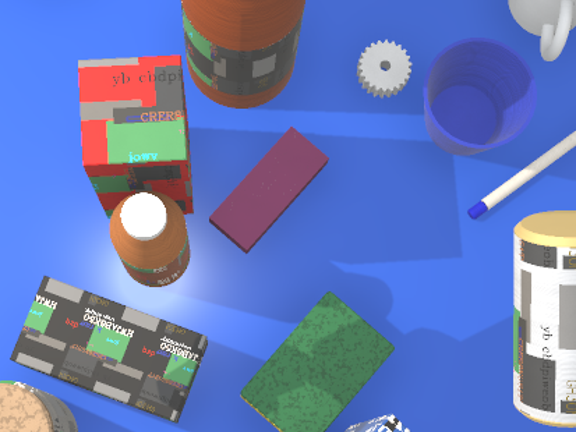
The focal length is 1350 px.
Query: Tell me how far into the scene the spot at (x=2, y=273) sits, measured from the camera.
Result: Around 41.7 inches.
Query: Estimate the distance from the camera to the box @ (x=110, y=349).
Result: Around 38.6 inches.
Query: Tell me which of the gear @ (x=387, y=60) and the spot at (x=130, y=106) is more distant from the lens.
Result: The gear @ (x=387, y=60).
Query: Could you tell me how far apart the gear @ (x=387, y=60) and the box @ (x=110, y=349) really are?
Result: Around 12.6 inches.
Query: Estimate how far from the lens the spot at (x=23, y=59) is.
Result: Around 42.9 inches.
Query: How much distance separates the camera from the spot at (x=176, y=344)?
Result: Around 38.7 inches.
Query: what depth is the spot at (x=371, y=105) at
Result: Around 43.2 inches.
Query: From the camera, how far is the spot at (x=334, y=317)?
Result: Around 40.5 inches.
